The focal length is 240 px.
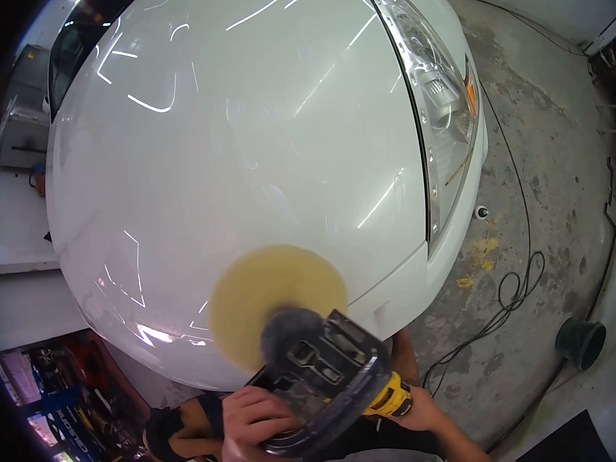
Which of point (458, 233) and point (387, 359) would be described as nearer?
point (387, 359)

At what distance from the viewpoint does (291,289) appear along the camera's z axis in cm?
33.2

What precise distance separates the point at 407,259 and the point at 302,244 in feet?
0.624

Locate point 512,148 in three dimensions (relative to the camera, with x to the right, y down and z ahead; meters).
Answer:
(1.110, -0.466, 0.880)

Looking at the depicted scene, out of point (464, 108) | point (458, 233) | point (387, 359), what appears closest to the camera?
point (387, 359)

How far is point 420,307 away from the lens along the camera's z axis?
48.0 cm

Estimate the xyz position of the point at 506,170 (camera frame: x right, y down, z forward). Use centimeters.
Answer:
(103.2, -32.4, 88.6)

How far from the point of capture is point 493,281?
90.1 cm

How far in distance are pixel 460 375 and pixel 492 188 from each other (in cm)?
103.8

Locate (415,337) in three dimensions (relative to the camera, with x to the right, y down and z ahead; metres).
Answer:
(0.511, 0.524, 0.984)

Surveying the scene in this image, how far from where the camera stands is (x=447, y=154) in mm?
394

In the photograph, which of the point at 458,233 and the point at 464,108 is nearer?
the point at 464,108

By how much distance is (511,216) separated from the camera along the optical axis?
2.898 feet

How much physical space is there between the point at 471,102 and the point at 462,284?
935 mm

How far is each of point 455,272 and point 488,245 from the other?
23.4 cm

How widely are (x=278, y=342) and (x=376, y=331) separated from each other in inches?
13.13

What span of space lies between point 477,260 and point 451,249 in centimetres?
72.4

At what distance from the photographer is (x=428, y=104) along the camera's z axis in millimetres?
299

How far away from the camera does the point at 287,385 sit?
0.241 meters

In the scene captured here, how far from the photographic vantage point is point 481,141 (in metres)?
0.379

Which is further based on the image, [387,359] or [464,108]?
[464,108]

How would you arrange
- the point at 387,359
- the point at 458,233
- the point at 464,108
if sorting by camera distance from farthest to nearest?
the point at 458,233 → the point at 464,108 → the point at 387,359

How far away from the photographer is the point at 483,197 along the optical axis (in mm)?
927
